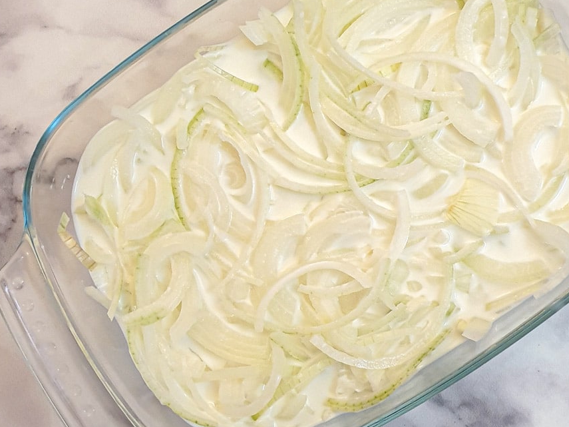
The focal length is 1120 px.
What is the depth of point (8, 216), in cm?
61.7
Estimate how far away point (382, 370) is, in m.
0.56
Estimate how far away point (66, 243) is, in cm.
57.8
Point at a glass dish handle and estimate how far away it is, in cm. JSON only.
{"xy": [60, 358], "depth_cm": 57.2}
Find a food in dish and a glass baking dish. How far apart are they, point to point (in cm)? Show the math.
Food in dish: pixel (343, 190), depth ≈ 56.3 cm
Glass baking dish: pixel (100, 342), depth ≈ 57.9 cm
Offset in the image plane ≈ 14.8 cm
Depth offset = 57.9 - 56.3 = 1.6 cm
Straight-line distance = sqrt(offset in the image plane^2 + depth offset^2) = sqrt(14.8^2 + 1.6^2) = 14.9 cm
